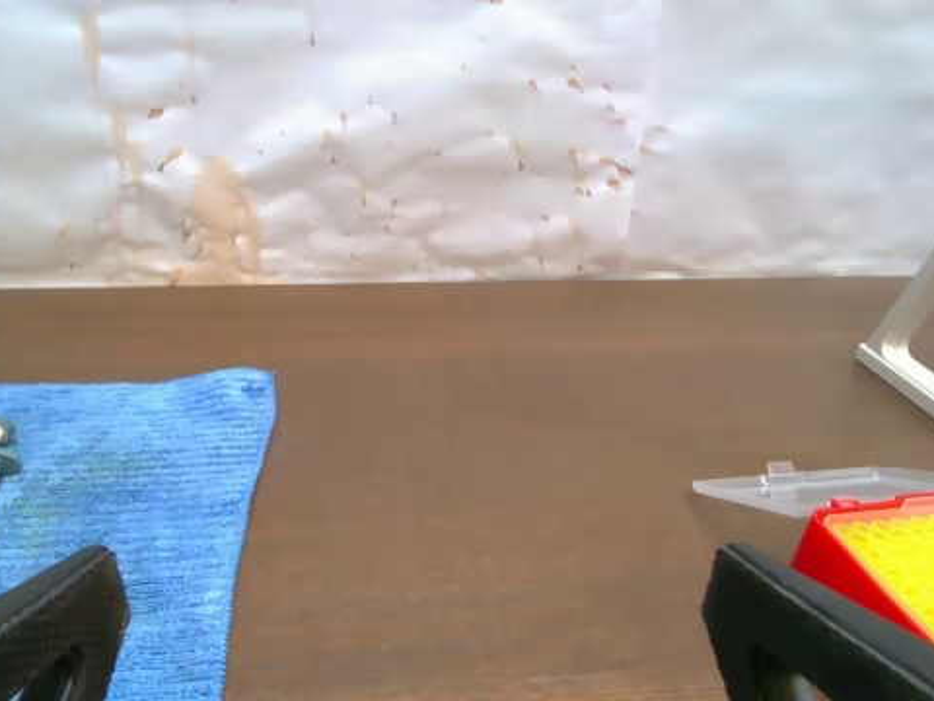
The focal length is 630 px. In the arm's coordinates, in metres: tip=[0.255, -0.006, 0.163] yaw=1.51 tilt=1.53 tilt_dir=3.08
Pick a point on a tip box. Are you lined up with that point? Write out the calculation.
Tip box: at (929, 567)
Going straight down, the gripper lands: below the picture
Offset right in the picture ≈ 0.205 m
Offset up in the picture ≈ 0.121 m
Picture right, in the arm's axes = (cos(yaw), sin(yaw)) = (cos(1.51), sin(1.51)) = (0.061, 0.998)
Picture up, in the arm's axes = (-sin(yaw), cos(yaw)) = (-0.998, 0.061)
Move = offset right · picture right + offset up · picture up = 0.205 · (0.061, 0.998) + 0.121 · (-0.998, 0.061) = (-0.108, 0.212) m
New position = tip + move = (0.255, -0.006) + (-0.108, 0.212) = (0.147, 0.206) m
Distance to move = √((-0.108)² + 0.212²) = 0.238 m
Lined up (within 0.02 m)? 0.238 ≥ 0.02, so no
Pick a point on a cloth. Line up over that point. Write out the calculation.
Cloth: at (143, 489)
Going straight down, the gripper lands: below the picture
Offset right in the picture ≈ -0.154 m
Offset up in the picture ≈ 0.198 m
Picture right, in the arm's axes = (cos(yaw), sin(yaw)) = (cos(1.51), sin(1.51)) = (0.061, 0.998)
Picture up, in the arm's axes = (-sin(yaw), cos(yaw)) = (-0.998, 0.061)
Move = offset right · picture right + offset up · picture up = -0.154 · (0.061, 0.998) + 0.198 · (-0.998, 0.061) = (-0.207, -0.142) m
New position = tip + move = (0.255, -0.006) + (-0.207, -0.142) = (0.048, -0.148) m
Distance to move = √((-0.207)² + (-0.142)²) = 0.251 m
Lined up before the move (within 0.02 m)? 0.251 ≥ 0.02, so no
